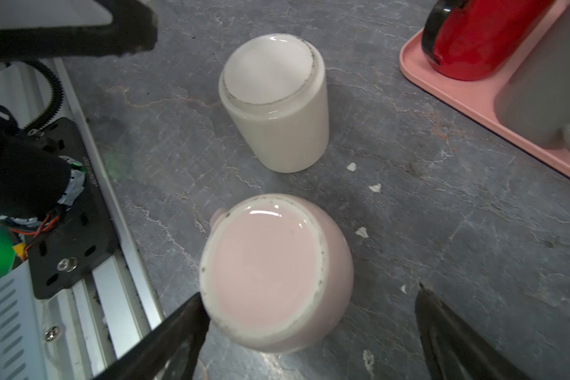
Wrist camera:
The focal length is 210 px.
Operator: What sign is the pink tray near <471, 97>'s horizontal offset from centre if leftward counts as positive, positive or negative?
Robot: Negative
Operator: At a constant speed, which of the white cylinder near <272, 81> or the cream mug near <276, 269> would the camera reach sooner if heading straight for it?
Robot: The cream mug
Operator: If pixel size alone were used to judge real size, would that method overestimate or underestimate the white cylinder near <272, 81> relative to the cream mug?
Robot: Underestimate
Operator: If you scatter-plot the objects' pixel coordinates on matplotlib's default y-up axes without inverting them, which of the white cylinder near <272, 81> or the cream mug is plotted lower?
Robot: The white cylinder
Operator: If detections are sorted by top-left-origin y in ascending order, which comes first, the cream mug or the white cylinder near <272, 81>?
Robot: The white cylinder
